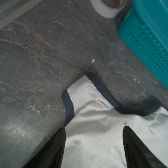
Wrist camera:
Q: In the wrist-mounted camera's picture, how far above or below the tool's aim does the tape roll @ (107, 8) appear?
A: up: 0.130 m
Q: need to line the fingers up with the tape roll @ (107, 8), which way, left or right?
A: right
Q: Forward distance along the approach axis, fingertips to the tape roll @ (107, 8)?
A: 0.205 m
